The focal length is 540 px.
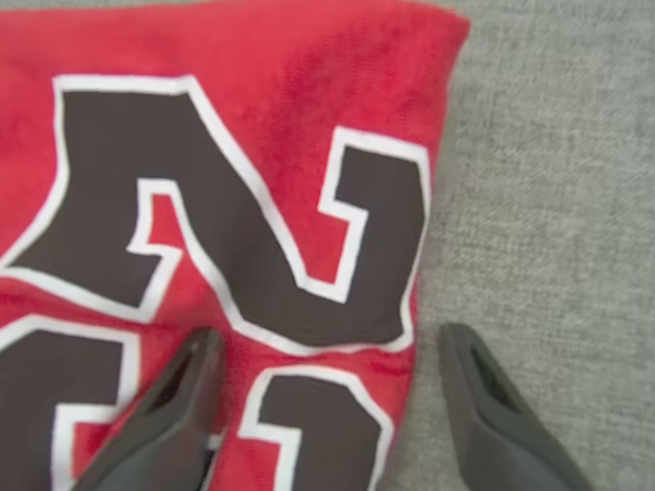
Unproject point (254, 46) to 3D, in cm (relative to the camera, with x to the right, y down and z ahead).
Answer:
(-1.2, -3.1, 8.8)

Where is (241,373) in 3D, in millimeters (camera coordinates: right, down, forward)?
(-15, 23, 94)

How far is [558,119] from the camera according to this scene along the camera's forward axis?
11.0cm

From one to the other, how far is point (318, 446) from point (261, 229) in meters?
0.037

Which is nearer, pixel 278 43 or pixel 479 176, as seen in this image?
pixel 278 43

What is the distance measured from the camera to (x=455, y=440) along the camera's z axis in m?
0.089

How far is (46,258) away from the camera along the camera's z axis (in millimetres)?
92

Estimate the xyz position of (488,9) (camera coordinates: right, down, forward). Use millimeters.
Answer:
(35, -51, 123)

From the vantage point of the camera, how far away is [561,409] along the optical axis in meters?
0.091

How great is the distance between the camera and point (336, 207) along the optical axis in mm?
92

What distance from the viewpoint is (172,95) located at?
0.092m

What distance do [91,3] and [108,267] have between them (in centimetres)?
8.9

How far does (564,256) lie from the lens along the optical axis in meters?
0.100

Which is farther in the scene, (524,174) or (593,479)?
(524,174)

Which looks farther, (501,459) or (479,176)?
(479,176)

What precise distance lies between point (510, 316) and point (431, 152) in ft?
0.108

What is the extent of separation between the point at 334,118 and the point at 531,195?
0.138ft

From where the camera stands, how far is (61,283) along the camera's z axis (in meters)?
0.090

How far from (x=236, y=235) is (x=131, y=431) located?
3.6 centimetres

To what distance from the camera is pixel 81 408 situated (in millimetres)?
85

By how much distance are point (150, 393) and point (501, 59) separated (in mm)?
96
